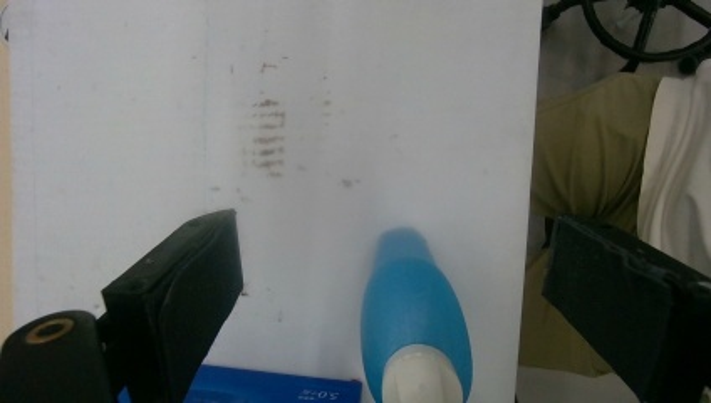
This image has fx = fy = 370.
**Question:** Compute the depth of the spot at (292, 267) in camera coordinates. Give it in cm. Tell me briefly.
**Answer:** Estimated at 34.4 centimeters.

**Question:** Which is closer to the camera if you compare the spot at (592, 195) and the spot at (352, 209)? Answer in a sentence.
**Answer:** The spot at (352, 209) is closer.

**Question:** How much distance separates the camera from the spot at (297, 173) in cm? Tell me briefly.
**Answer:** Depth: 33.9 centimeters.

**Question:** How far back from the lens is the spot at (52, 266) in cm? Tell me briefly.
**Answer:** Roughly 36.7 centimeters.

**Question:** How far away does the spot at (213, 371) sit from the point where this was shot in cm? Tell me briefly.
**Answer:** 34.5 centimeters or so.

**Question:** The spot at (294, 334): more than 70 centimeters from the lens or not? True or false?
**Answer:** false

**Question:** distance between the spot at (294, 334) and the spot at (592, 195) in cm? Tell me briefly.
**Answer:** Approximately 38.7 centimeters.

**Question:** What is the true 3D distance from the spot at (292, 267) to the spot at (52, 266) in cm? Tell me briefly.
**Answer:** Estimated: 25.0 centimeters.

